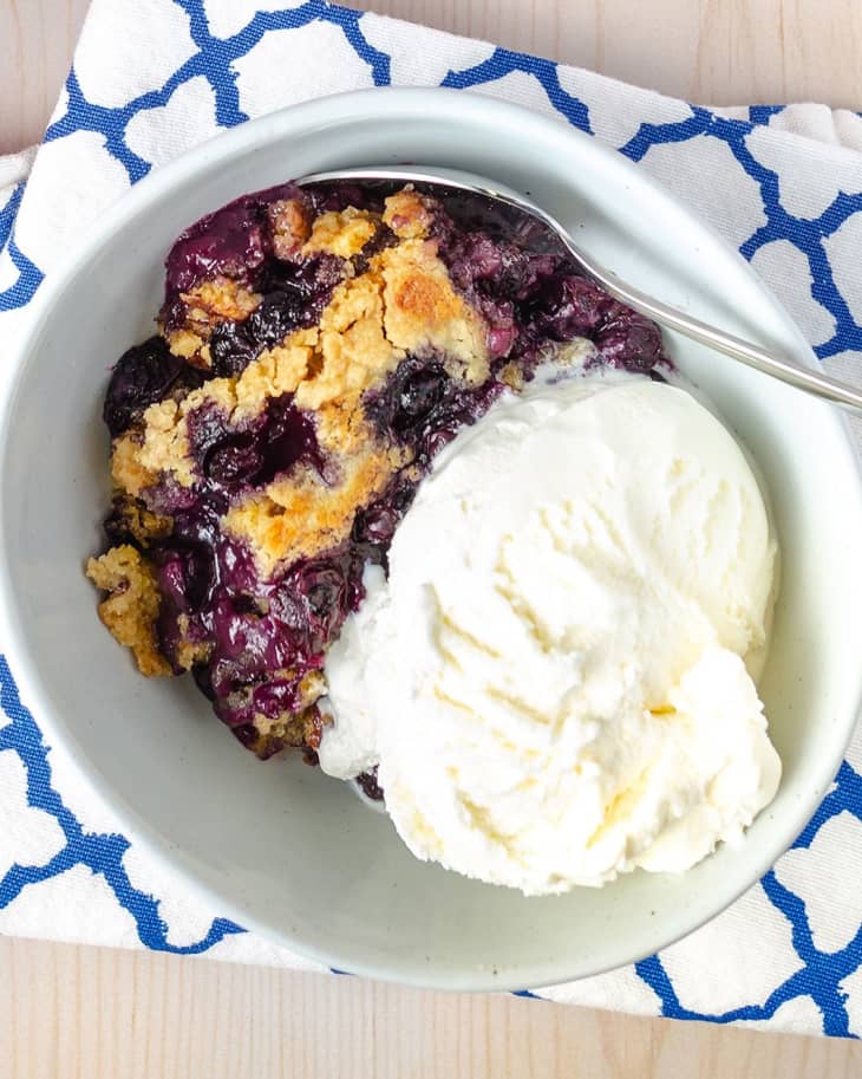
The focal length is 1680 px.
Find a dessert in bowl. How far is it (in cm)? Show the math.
Location: (436, 561)
Endpoints: (176, 242), (737, 839)
Apparent span = √((737 - 176)² + (839 - 242)²) = 819 px
Actual span ≈ 12.5 cm
Depth = focal length · actual span / apparent span = 1680 · 12.5 / 819 = 25.6 cm
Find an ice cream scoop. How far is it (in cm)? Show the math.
Location: (568, 642)
Endpoints: (494, 879), (650, 383)
Apparent span = √((650 - 494)² + (879 - 383)²) = 520 px
Actual span ≈ 7.8 cm
Depth = focal length · actual span / apparent span = 1680 · 7.8 / 520 = 25.2 cm
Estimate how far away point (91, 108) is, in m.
0.29
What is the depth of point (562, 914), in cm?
26.6
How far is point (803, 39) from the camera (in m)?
0.31
